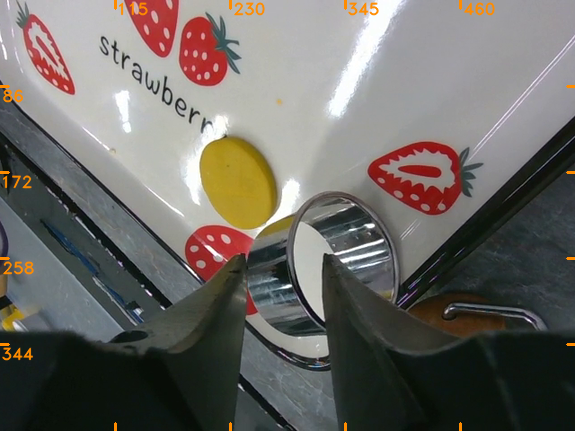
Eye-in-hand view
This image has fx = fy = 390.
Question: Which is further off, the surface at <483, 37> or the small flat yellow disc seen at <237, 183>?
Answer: small flat yellow disc seen at <237, 183>

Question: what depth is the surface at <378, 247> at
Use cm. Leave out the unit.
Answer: 17.8

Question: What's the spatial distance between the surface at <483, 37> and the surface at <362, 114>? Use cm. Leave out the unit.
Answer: 5.1

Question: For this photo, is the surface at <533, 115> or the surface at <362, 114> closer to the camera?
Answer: surface at <533, 115>

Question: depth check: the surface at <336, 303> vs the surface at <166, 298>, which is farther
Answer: surface at <166, 298>

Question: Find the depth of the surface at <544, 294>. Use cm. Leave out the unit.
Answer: 15.3

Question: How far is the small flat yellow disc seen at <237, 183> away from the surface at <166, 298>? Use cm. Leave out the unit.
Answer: 19.6

